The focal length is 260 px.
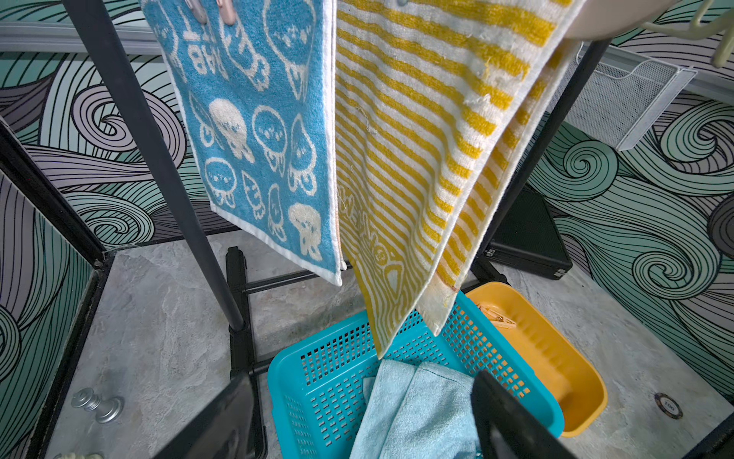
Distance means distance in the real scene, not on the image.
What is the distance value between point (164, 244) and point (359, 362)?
52.0 centimetres

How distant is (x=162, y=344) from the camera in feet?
1.51

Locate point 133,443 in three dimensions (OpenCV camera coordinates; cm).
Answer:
(-32.9, 28.1, 36.8)

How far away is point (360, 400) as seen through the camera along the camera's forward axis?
0.43 metres

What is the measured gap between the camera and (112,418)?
0.38m

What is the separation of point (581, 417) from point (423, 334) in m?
0.27

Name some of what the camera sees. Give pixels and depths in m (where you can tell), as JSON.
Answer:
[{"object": "pink clothespins", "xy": [226, 8]}, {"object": "bunny towel", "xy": [254, 131], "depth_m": 0.265}]

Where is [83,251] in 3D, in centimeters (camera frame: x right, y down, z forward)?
(-61.1, 3.4, 56.3)

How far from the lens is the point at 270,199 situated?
306 millimetres

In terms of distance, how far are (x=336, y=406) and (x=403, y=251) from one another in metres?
0.29

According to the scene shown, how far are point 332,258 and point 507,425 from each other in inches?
8.27

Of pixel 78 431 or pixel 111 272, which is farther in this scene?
pixel 111 272

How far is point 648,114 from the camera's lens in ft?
1.70

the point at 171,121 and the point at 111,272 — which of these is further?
the point at 111,272

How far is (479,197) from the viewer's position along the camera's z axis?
0.692ft

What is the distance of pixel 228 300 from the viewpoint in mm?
397

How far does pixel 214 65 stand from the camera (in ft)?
0.80

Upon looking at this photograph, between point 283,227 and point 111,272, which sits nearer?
point 283,227
